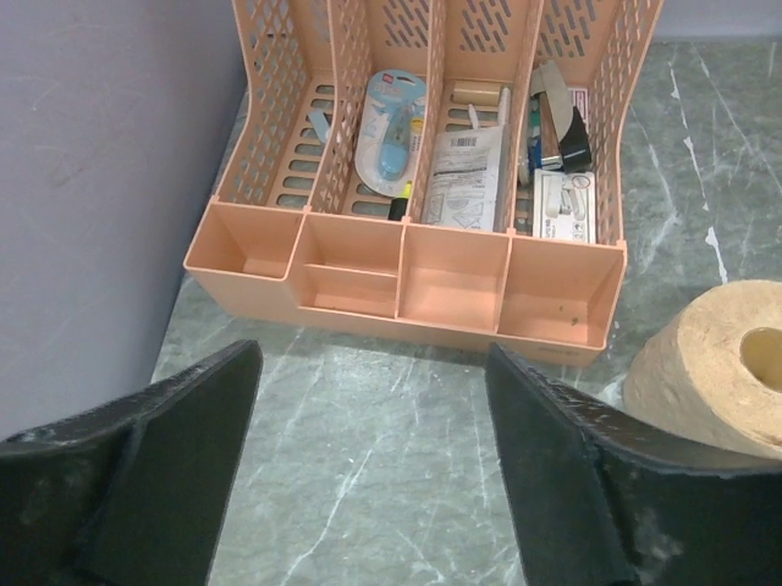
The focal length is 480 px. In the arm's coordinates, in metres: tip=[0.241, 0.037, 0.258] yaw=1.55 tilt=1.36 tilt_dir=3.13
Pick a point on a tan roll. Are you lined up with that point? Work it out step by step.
Tan roll: pixel (704, 381)
Going straight down, the gripper lands at: (412, 472)
Error right in the image ~ 0.176 m
Error up in the image ~ 0.036 m
Image right, in the arm's axes = (cos(yaw), sin(yaw)) = (cos(1.55), sin(1.55)) = (0.021, 1.000)
Image up, in the arm's axes = (-sin(yaw), cos(yaw)) = (-1.000, 0.021)
Move = error right * image right + error up * image up = 0.176 * (0.021, 1.000) + 0.036 * (-1.000, 0.021) = (-0.032, 0.177) m
New position = tip + move = (0.241, 0.037) + (-0.032, 0.177) = (0.209, 0.214) m
Length of the move = sqrt((-0.032)**2 + 0.177**2) = 0.180 m
Lined up (within 0.02 m)? 0.180 >= 0.02, so no
